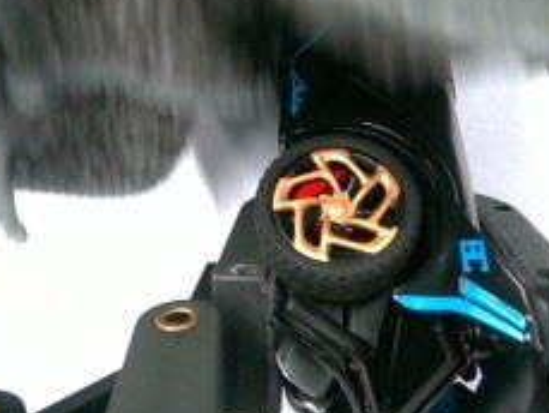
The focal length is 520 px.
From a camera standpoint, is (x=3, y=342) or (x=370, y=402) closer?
(x=370, y=402)

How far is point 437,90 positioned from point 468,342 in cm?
4.4

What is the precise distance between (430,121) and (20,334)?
0.383ft

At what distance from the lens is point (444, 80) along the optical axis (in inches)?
3.64

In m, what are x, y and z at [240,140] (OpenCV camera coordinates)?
(-0.010, -0.020, 0.159)

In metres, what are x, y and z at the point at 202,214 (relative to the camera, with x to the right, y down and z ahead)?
(-0.020, 0.002, 0.149)

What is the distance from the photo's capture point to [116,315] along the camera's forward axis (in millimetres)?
139

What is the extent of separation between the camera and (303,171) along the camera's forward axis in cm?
8.4

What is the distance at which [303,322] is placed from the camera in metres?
0.081

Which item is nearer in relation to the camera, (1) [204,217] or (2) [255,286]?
(2) [255,286]

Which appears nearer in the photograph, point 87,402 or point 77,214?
point 87,402

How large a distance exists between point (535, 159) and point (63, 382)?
0.137m

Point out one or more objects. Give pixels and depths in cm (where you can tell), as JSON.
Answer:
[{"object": "black toy car", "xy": [379, 267], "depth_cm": 7.6}, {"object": "blurred grey sock", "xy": [101, 138]}]

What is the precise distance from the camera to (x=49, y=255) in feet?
0.496

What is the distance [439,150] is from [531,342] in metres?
0.033

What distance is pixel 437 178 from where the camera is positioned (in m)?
0.083

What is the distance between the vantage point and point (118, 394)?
60 millimetres

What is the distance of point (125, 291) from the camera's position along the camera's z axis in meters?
0.142
